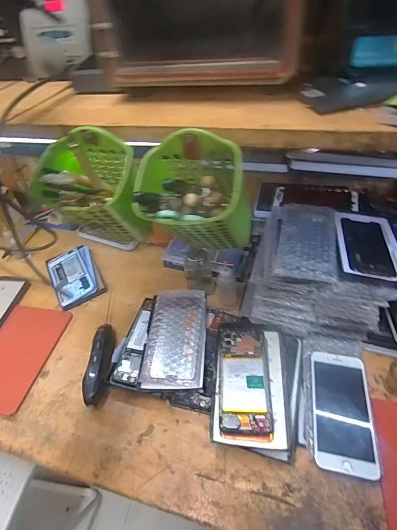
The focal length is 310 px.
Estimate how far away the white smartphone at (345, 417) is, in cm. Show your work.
Opposite edges: (345, 356), (345, 475)
Physical size parallel to the image plane ~ 16.9 cm
Apparent size = 475 - 356 = 119 px
Distance = focal length * physical size / apparent size = 310 * 16.9 / 119 = 44.0 cm
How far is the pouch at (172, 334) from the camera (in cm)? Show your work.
Opposite edges: (176, 290), (170, 390)
Physical size parallel to the image plane ~ 17.1 cm
Apparent size = sqrt((176 - 170)**2 + (390 - 290)**2) = 100 px
Distance = focal length * physical size / apparent size = 310 * 17.1 / 100 = 53.0 cm
